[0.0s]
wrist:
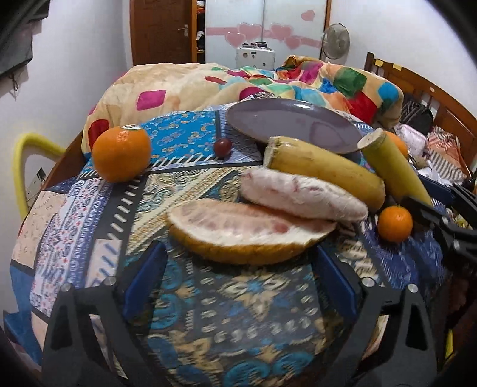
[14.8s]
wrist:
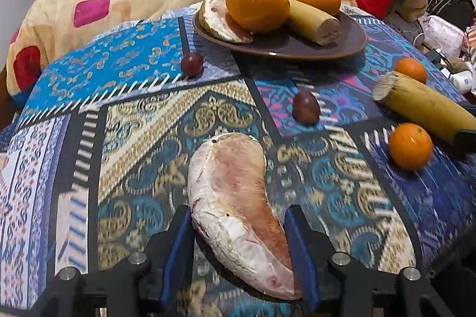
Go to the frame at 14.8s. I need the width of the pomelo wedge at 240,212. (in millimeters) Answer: ~34 millimetres
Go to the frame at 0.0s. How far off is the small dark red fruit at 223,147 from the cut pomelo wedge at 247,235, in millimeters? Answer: ~111 millimetres
